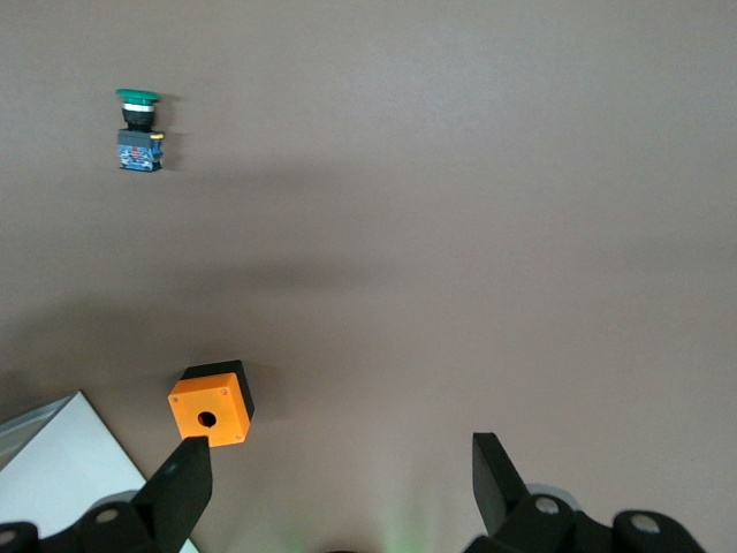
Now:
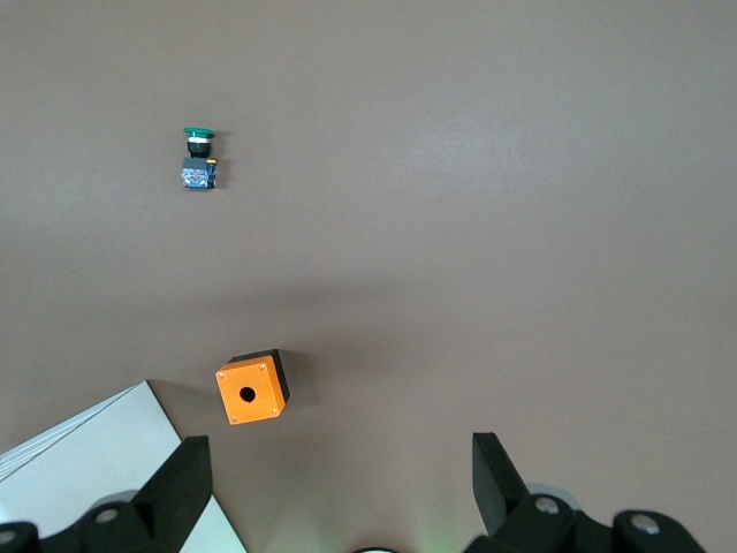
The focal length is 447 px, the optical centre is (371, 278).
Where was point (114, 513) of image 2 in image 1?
on the gripper
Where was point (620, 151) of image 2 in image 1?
[647, 160]
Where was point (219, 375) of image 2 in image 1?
[172, 397]
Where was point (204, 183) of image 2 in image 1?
[147, 165]
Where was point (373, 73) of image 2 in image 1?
[372, 36]
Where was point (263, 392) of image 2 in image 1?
[225, 417]
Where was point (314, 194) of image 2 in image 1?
[290, 185]
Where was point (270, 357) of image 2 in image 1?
[232, 375]
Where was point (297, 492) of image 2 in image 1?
[261, 502]
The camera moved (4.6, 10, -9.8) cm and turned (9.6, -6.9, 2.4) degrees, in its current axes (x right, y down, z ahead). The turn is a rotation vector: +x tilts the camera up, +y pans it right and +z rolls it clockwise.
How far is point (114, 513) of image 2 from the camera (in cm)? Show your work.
Match in image 1: it moves with the camera, so can't triangulate
Estimated depth ≈ 10.5 cm
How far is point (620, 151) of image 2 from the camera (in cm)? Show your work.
Match in image 1: (647, 160)
Lens distortion: small
Corrected for the turn = (647, 160) rotated by (-9.6, 6.9, -2.4) degrees = (713, 218)
Shift in x = 713 - 620 = 93 px
Pixels from centre = 713 - 371 = 342 px
Depth = (focal length · move right - pixels from centre · move ahead) / shift = (447 · 4.6 - 342 · (-9.8)) / 93 = (2056.2 - (-3351.6)) / 93 = 5407.8 / 93 = 58.1 cm
